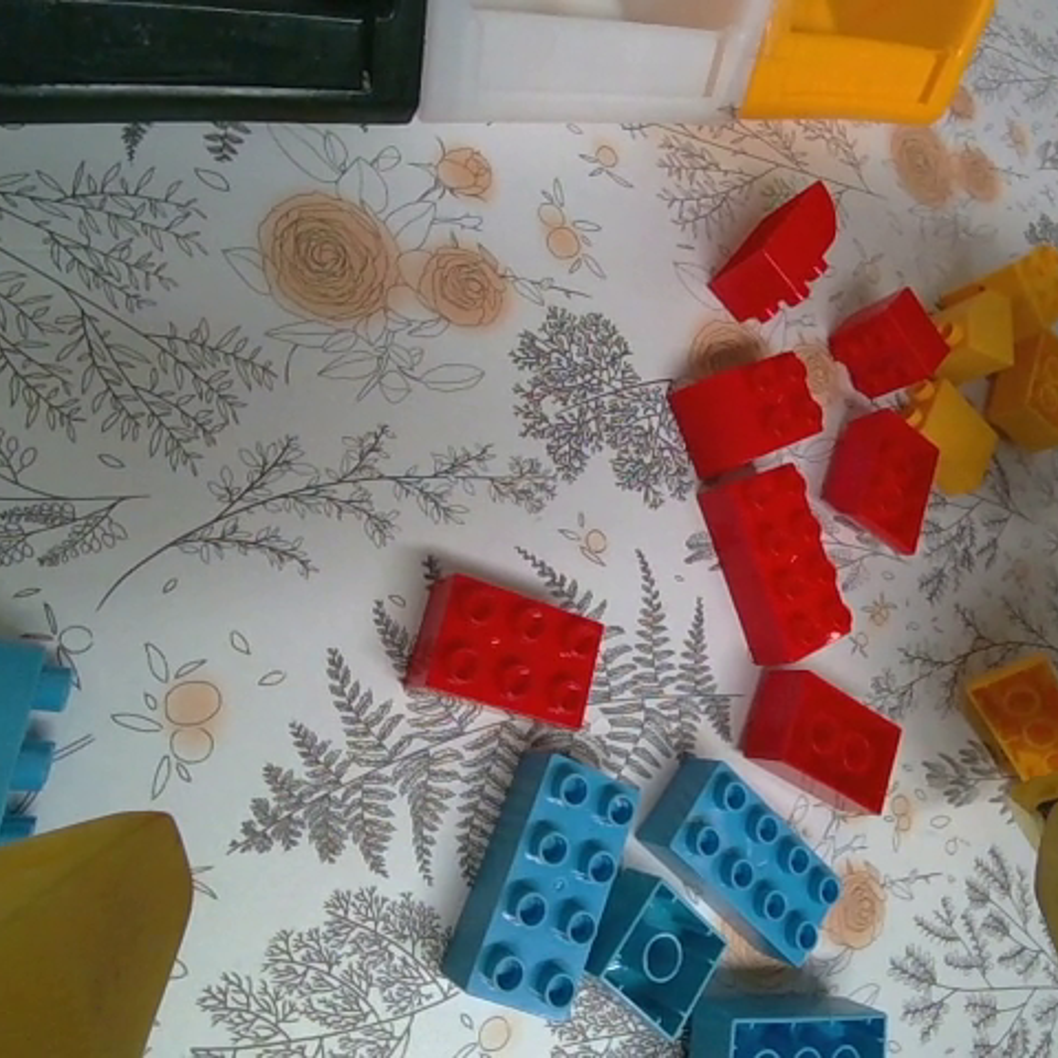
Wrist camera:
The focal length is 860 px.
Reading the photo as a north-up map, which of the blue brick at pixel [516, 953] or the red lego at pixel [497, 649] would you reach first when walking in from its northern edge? The red lego
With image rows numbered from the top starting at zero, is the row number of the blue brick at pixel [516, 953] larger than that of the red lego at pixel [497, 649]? Yes
